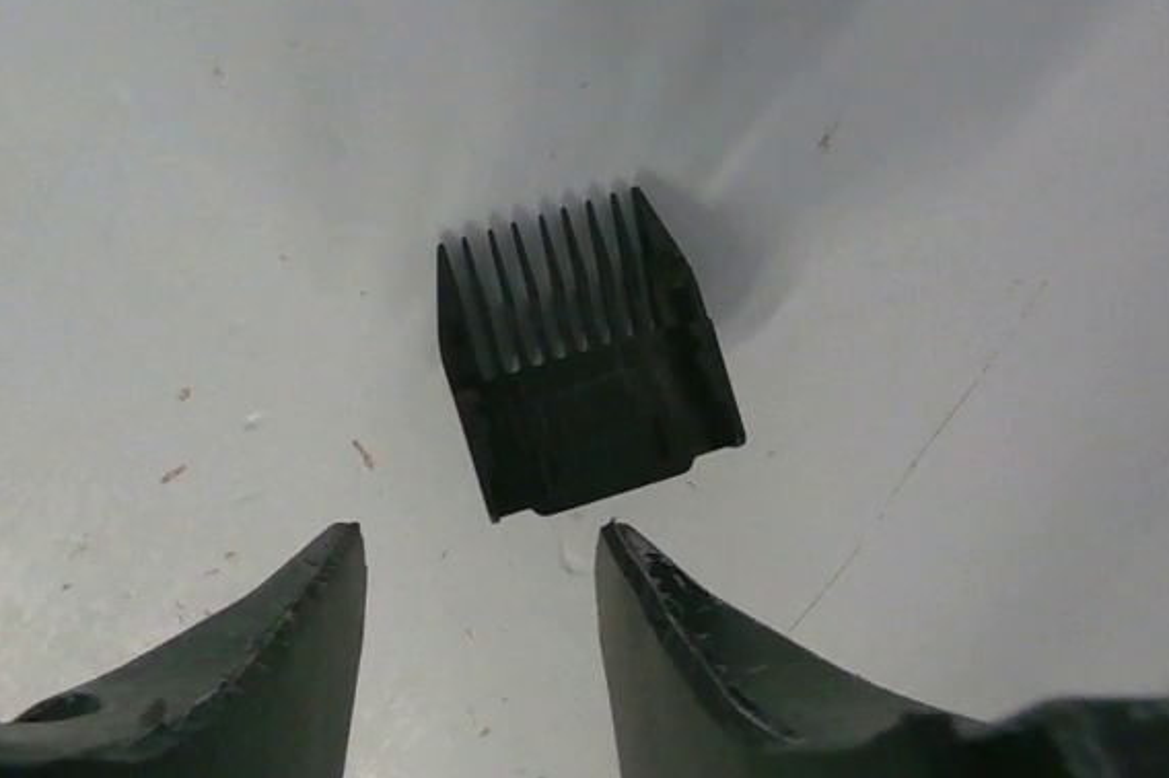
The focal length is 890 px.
The squarish black comb attachment sits 16.6 cm from the camera.
From the image, the width of the squarish black comb attachment is estimated at 4.9 cm.
